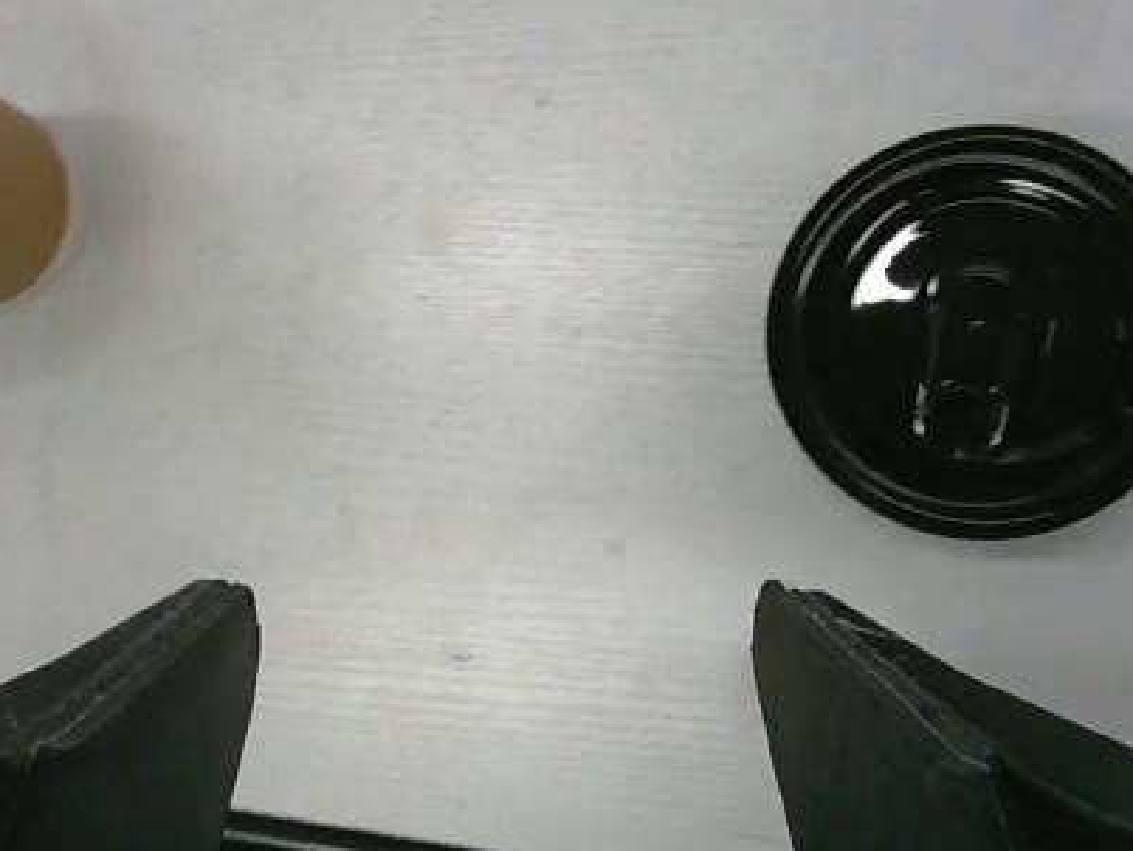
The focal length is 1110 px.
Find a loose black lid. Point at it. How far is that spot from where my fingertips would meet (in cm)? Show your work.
Where the fingertips would meet: pixel (485, 561), depth ~ 14.9 cm
Loose black lid: pixel (990, 328), depth ~ 26.2 cm
Forward = object depth - fingertip depth = 26.2 - 14.9 = 11.3 cm
Right of the fingertips ~ 11.7 cm
Down from the fingertips ~ -4.1 cm
Total distance = sqrt(forward**2 + right**2 + down**2) = sqrt(11.3**2 + 11.7**2 + (-4.1)**2) = 16.8 cm
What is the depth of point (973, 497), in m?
0.253
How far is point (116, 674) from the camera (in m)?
0.102
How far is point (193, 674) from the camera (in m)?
0.119
